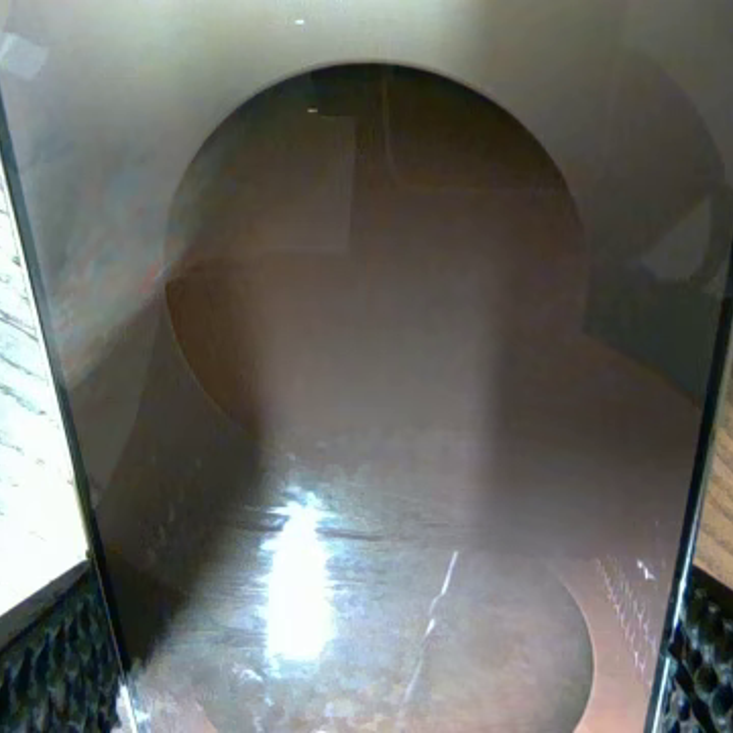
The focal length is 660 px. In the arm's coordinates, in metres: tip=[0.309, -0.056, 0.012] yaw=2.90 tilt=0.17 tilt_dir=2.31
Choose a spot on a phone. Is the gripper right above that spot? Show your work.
Phone: at (387, 210)
Where the gripper would land: (397, 601)
Error right in the picture ≈ -0.001 m
Error up in the picture ≈ 0.057 m
Picture right, in the arm's axes = (cos(yaw), sin(yaw)) = (cos(2.90), sin(2.90)) = (-0.971, 0.239)
Picture up, in the arm's axes = (-sin(yaw), cos(yaw)) = (-0.239, -0.971)
Move = error right × picture right + error up × picture up = -0.001 × (-0.971, 0.239) + 0.057 × (-0.239, -0.971) = (-0.013, -0.056) m
New position = tip + move = (0.309, -0.056) + (-0.013, -0.056) = (0.296, -0.112) m
Distance to move = √((-0.013)² + (-0.056)²) = 0.057 m
Lined up (within 0.02 m)? 0.057 ≥ 0.02, so no
